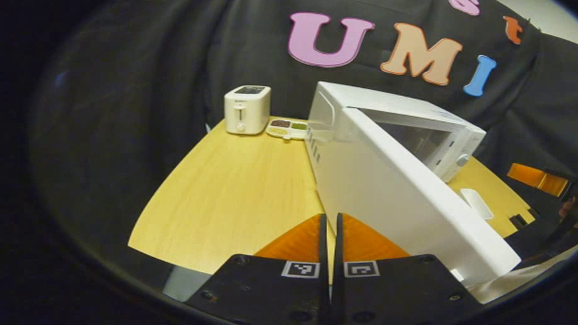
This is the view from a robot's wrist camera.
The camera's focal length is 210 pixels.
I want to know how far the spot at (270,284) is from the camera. Maybe 6.7 centimetres.
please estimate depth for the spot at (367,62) Approximately 64.8 centimetres.
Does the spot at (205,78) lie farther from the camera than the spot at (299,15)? yes
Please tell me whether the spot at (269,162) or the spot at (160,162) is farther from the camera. My answer is the spot at (160,162).
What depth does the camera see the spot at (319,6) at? 53.3 centimetres or so.
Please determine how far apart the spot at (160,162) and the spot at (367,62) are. 89.8 centimetres or so.
